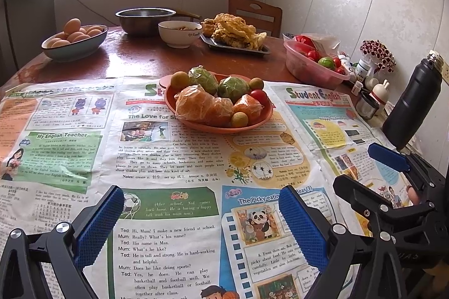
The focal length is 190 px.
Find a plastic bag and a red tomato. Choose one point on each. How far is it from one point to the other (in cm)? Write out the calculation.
Plastic bag: at (248, 105), depth ≈ 24.3 cm
Red tomato: at (260, 95), depth ≈ 27.0 cm
Difference across the image ≈ 3.3 cm
Depth difference = 27.0 − 24.3 = 2.7 cm
Total distance = √(difference across the image² + depth difference²) = √(3.3² + 2.7²) = 4.3 cm
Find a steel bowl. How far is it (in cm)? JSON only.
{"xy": [140, 22], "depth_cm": 44.6}
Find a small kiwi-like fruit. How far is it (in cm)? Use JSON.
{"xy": [239, 121], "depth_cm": 23.6}
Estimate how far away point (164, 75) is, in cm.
34.5
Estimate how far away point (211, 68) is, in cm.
39.4
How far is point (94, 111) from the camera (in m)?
0.245
